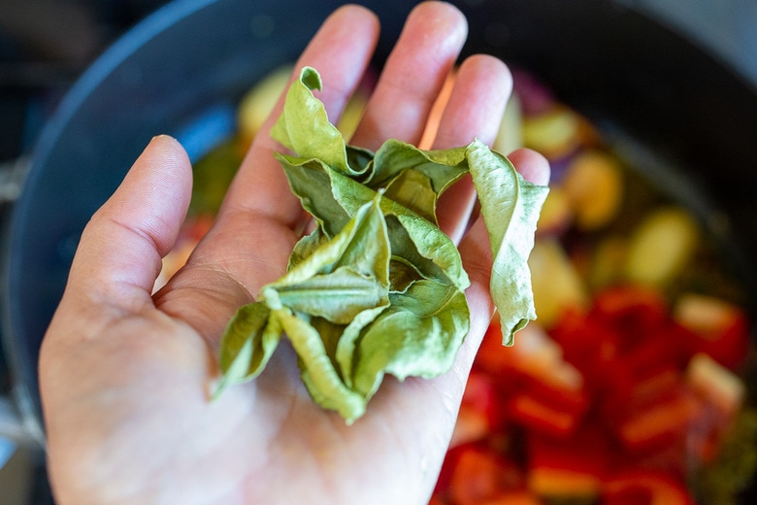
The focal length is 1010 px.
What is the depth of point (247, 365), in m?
0.228
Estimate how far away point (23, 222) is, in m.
0.303
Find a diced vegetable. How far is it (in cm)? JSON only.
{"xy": [593, 188], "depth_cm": 35.8}
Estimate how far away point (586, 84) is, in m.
0.377
